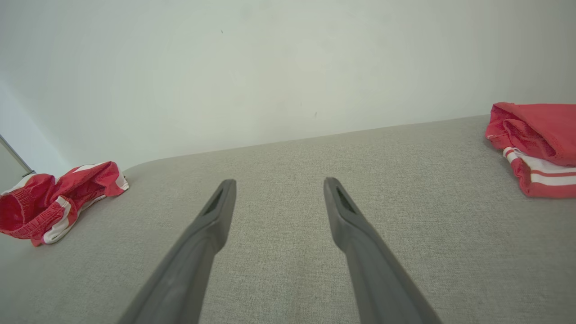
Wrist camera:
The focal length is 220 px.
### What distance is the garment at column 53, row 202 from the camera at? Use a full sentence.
The camera is separated from the garment at column 53, row 202 by 367mm.

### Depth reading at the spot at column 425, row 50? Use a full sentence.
From the lens, the spot at column 425, row 50 is about 459mm away.

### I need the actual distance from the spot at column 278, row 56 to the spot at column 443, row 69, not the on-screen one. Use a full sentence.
From the spot at column 278, row 56 to the spot at column 443, row 69 it is 369mm.

